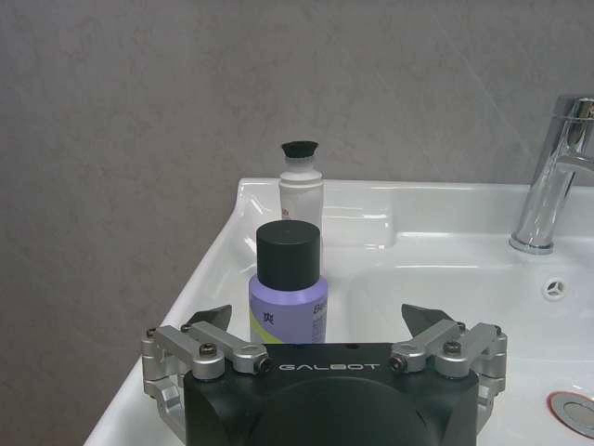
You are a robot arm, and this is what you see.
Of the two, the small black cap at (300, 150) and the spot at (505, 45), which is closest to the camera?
the small black cap at (300, 150)
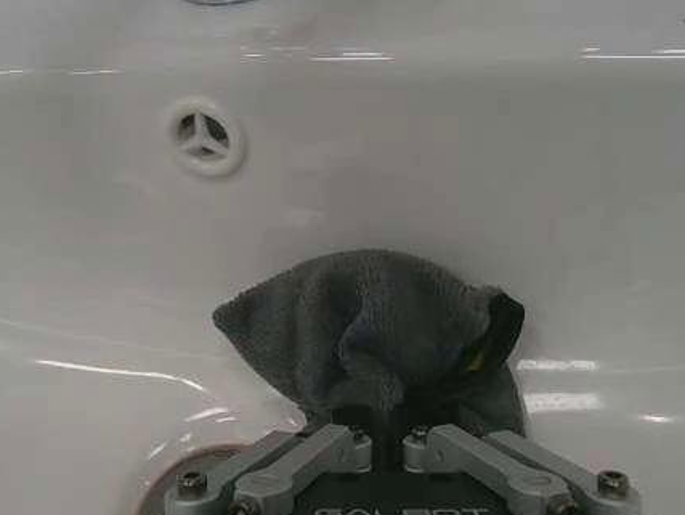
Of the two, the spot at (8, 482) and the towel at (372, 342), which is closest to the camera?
the towel at (372, 342)
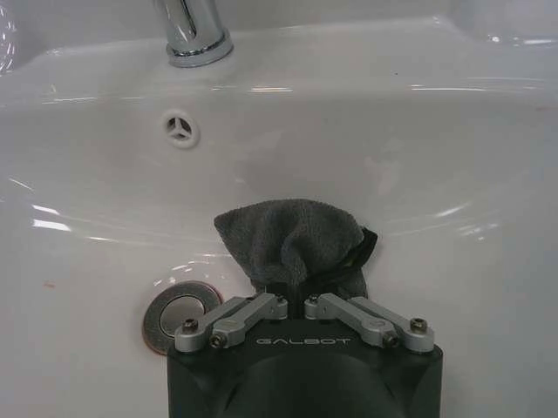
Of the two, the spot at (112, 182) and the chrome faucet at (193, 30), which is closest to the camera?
the chrome faucet at (193, 30)
